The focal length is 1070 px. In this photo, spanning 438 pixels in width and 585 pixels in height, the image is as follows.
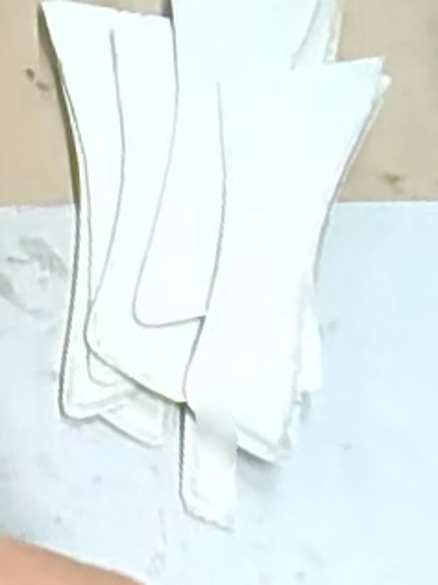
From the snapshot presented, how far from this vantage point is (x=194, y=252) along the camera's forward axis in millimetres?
389

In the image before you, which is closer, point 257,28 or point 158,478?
point 158,478

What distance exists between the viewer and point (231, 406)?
0.375m

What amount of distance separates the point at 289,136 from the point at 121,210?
0.071 metres

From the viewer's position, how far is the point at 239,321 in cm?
38.3

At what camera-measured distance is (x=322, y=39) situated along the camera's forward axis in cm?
42.1

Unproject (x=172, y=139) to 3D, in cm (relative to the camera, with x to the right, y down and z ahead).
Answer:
(-1.7, -5.7, 40.1)

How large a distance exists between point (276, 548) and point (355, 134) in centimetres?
15.6

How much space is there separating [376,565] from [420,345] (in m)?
0.082

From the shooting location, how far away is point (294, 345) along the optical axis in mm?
382

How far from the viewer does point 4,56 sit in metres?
0.421

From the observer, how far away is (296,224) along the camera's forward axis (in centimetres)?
39.9

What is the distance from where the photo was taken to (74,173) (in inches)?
15.91

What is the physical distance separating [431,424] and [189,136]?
137 millimetres

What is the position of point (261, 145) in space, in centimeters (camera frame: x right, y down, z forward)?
(1.6, -5.6, 40.4)

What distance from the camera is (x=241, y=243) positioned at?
0.392 metres

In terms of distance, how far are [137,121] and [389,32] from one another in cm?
11.8

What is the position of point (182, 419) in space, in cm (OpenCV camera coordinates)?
(-1.3, 4.4, 37.6)

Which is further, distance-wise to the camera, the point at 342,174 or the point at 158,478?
the point at 342,174

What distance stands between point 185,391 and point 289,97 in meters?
0.121
